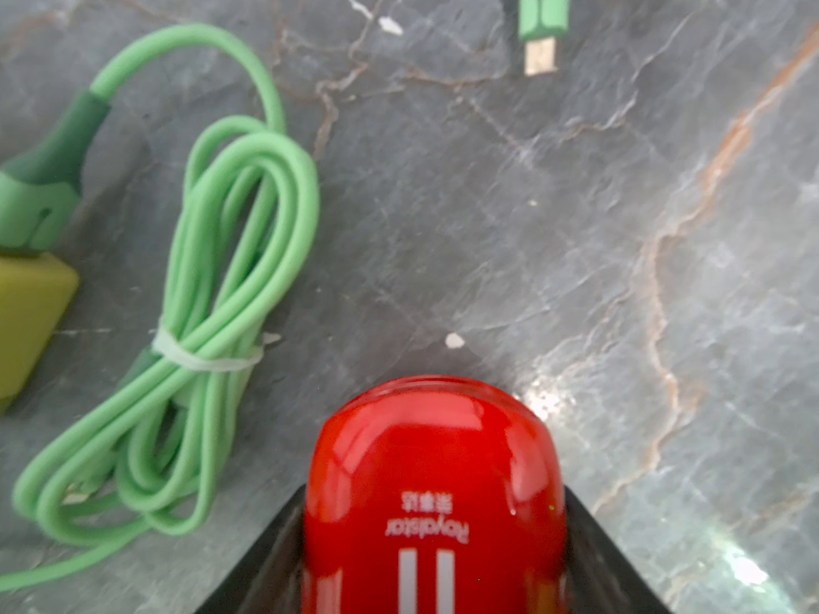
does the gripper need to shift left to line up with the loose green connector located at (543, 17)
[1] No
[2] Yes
1
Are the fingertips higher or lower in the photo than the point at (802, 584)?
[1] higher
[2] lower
1
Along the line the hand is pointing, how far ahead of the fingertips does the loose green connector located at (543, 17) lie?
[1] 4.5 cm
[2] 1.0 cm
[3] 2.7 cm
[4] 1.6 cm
1
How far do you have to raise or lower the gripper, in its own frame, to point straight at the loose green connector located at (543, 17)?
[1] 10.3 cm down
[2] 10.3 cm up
2
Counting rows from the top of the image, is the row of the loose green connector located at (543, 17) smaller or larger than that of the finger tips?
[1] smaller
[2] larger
1
